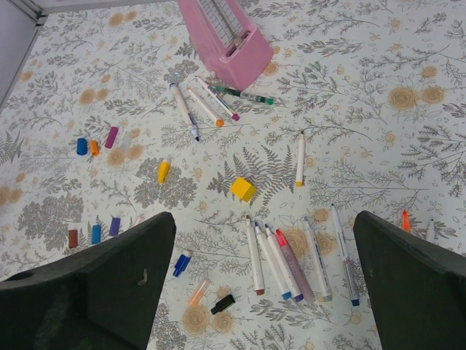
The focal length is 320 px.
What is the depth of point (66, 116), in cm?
65.5
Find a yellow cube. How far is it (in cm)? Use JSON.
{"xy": [242, 189], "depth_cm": 45.7}
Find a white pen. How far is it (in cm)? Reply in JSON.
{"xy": [315, 251], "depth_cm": 41.4}
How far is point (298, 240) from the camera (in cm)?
43.5
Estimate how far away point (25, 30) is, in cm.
84.2
